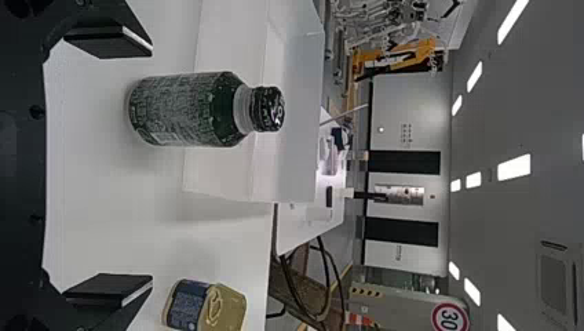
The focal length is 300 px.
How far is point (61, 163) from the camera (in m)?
0.211
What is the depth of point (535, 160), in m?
3.695
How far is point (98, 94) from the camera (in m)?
0.235
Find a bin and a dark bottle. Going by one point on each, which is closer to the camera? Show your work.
Bin: at (227, 168), depth ≈ 31.8 cm
Dark bottle: at (181, 109), depth ≈ 24.2 cm
Comparison: 24.2 < 31.8
Closer to the camera: dark bottle
